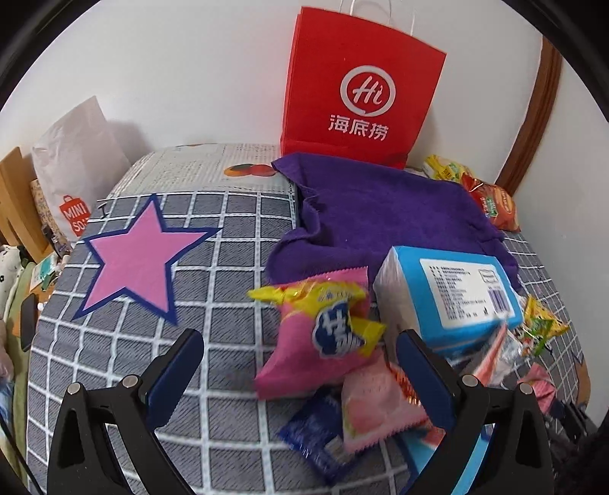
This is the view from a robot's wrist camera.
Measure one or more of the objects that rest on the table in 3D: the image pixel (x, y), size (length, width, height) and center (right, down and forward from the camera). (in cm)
1. pink snack bag: [324, 334]; [9.7, 8.3, 6.3]; [1.1, 5.4, 15.2] cm

